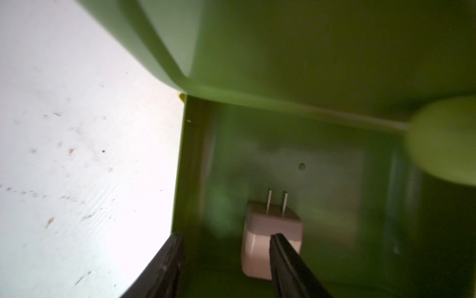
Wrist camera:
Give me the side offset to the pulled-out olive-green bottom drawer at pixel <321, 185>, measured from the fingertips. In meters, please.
right 0.08 m
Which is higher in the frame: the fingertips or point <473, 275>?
the fingertips
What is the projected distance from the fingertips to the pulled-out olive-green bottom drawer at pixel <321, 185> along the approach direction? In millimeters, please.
59 mm
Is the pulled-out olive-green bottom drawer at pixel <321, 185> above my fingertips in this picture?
yes
